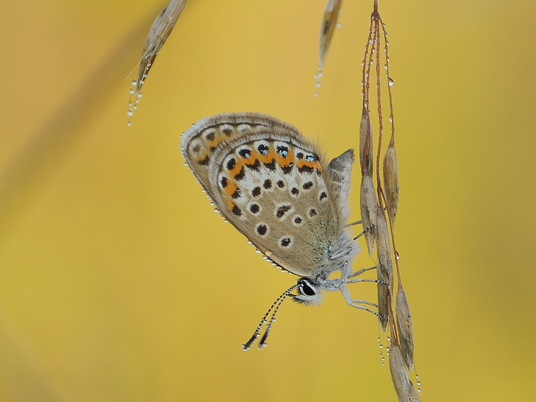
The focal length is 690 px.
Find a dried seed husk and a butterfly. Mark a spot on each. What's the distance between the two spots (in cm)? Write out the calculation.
Dried seed husk: at (162, 30), depth ≈ 4.3 cm
Butterfly: at (279, 201), depth ≈ 4.9 cm
Offset in the image plane ≈ 1.4 cm
Depth offset = 4.9 - 4.3 = 0.6 cm
Total distance = √(offset in the image plane² + depth offset²) = √(1.4² + 0.6²) = 1.5 cm
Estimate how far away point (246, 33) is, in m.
0.06
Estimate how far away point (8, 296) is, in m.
0.06
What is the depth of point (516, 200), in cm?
5.8
